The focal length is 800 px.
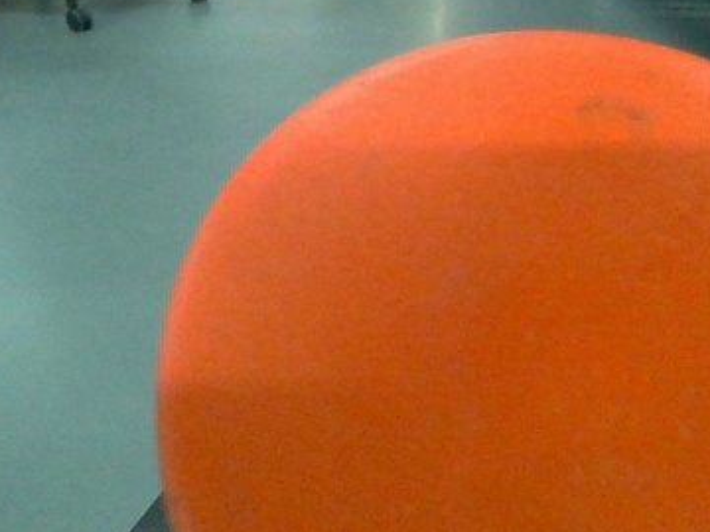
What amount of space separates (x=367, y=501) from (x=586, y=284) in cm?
2.5

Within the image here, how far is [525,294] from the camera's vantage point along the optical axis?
0.221ft

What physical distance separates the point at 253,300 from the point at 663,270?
0.036m

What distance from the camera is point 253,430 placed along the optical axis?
2.61 inches

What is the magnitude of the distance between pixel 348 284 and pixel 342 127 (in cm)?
1.8

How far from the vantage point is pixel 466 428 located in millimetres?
64

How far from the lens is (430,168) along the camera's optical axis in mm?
74

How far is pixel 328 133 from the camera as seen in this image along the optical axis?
3.08 inches

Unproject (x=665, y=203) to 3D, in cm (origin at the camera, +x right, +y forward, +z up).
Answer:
(2.8, 7.0, 0.6)

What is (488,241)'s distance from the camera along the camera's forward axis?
70 mm

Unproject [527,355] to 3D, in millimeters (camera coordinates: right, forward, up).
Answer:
(14, 65, -7)

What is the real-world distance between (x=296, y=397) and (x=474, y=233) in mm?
21

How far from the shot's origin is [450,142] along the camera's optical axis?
0.246 ft

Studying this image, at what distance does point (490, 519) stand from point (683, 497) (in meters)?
0.015

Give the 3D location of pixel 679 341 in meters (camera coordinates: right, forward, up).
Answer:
(0.027, 0.065, -0.006)

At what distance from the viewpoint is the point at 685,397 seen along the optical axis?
0.208 feet

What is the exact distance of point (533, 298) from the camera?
0.220 feet
